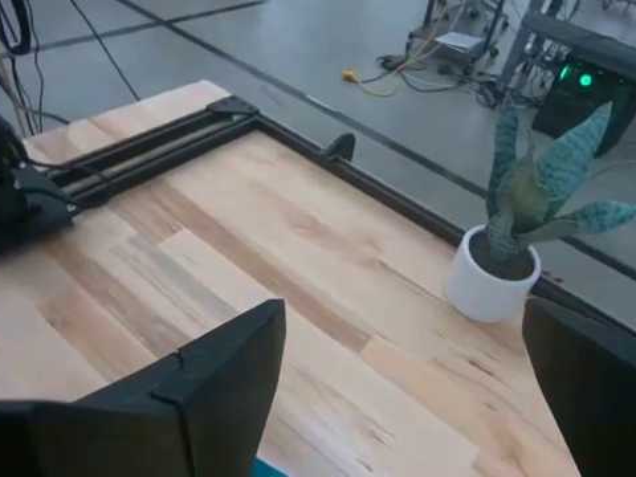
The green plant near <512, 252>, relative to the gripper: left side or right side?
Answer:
Right
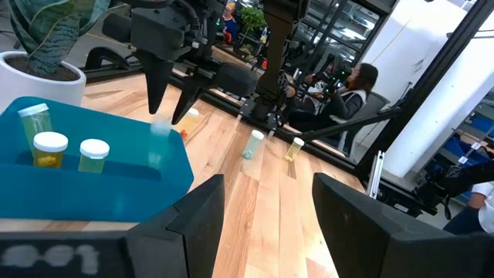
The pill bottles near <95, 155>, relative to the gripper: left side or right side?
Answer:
Left
